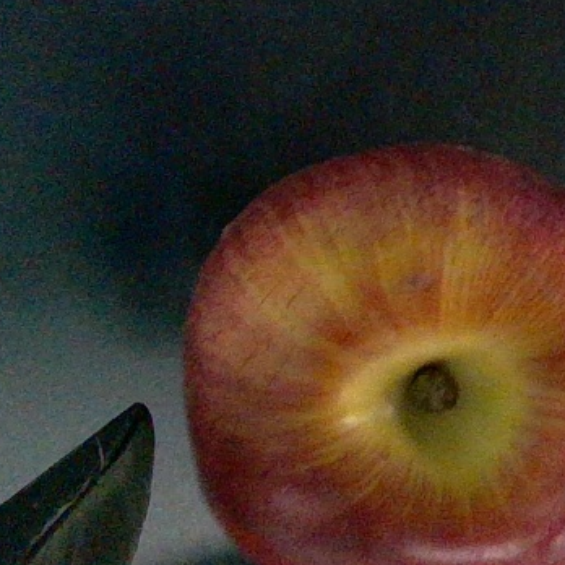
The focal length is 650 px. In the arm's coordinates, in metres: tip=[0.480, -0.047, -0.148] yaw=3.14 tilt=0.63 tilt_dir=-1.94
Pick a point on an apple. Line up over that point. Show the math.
Apple: at (422, 377)
Going straight down, the gripper lands at: (416, 431)
Error right in the picture ~ -0.003 m
Error up in the picture ~ 0.009 m
Picture right, in the arm's axes = (cos(yaw), sin(yaw)) = (cos(3.14), sin(3.14)) = (-1.000, 0.002)
Picture up, in the arm's axes = (-sin(yaw), cos(yaw)) = (-0.002, -1.000)
Move = error right * picture right + error up * picture up = -0.003 * (-1.000, 0.002) + 0.009 * (-0.002, -1.000) = (0.003, -0.009) m
Goal = tip + move = (0.480, -0.047) + (0.003, -0.009) = (0.483, -0.056) m
Distance to move = sqrt(0.003**2 + (-0.009)**2) = 0.009 m
Lined up already (within 0.02 m)? 0.009 < 0.02, so yes
